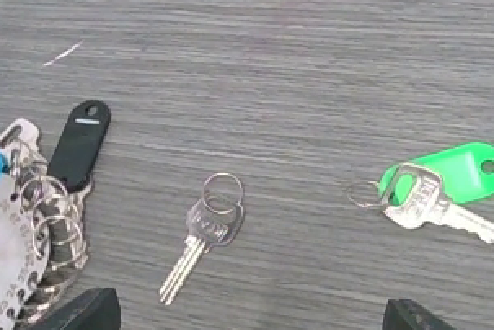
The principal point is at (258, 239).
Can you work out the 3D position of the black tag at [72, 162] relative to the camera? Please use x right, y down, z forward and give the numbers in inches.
(-3.4, -1.4, 11.8)
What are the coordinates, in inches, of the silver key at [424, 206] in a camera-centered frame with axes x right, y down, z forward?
(2.5, -0.5, 9.8)
